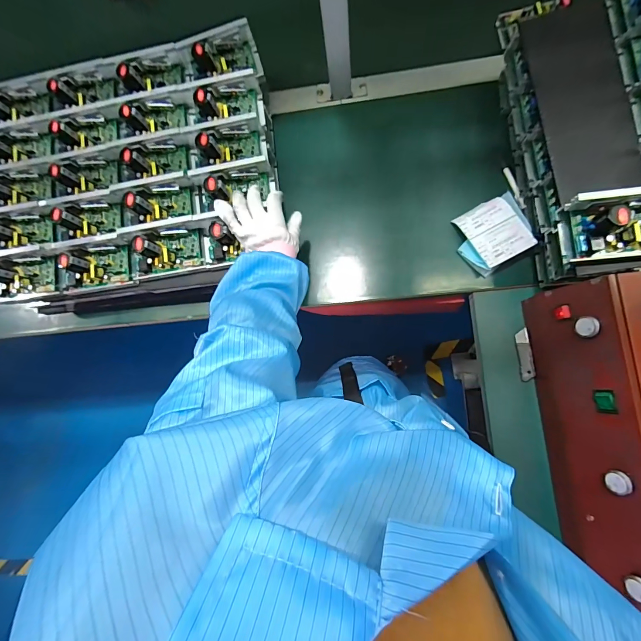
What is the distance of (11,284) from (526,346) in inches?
34.85

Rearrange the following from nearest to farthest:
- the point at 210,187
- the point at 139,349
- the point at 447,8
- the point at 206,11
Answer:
the point at 210,187
the point at 447,8
the point at 206,11
the point at 139,349

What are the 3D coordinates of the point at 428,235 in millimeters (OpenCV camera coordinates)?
(199, -156, 617)

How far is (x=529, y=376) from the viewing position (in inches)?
21.63

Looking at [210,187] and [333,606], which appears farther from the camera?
[210,187]

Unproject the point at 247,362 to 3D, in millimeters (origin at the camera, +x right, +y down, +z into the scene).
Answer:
(-65, 38, 302)

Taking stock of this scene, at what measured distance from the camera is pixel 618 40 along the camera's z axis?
480 millimetres

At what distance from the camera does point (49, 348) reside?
5.613 ft

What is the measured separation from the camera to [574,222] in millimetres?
446

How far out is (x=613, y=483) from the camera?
1.335 ft

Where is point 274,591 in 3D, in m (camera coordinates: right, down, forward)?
(-0.019, 0.112, 0.136)

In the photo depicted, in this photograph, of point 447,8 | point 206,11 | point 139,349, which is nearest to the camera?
point 447,8

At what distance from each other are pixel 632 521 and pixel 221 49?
3.044ft

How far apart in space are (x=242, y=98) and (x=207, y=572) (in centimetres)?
66.8

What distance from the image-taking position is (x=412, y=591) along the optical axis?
151 millimetres

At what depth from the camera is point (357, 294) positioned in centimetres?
65.5

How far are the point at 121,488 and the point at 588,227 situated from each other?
1.838 ft

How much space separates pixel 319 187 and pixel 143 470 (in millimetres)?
577

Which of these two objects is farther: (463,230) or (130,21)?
(130,21)

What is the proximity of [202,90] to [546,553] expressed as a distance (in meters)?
0.722

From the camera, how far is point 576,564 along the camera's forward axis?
0.227 m

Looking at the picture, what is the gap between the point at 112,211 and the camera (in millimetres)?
599
